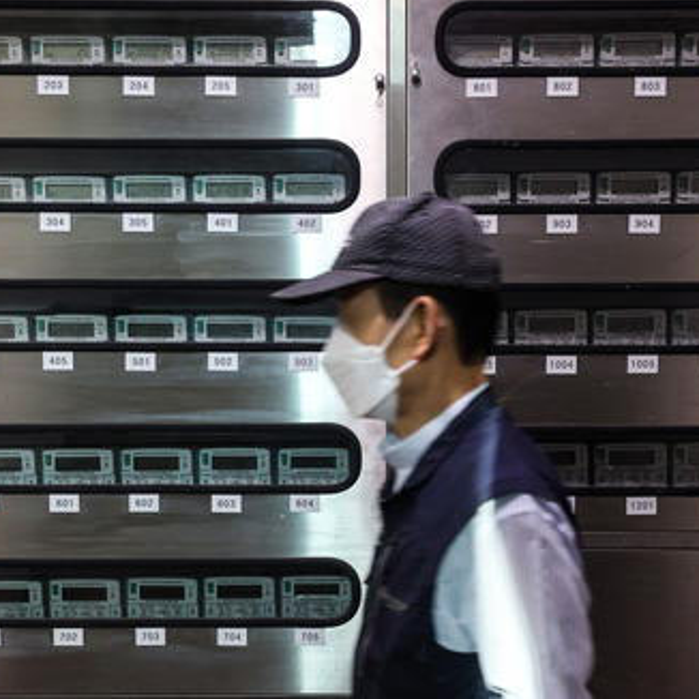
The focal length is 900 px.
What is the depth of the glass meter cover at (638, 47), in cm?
212.1
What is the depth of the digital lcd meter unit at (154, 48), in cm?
211.1
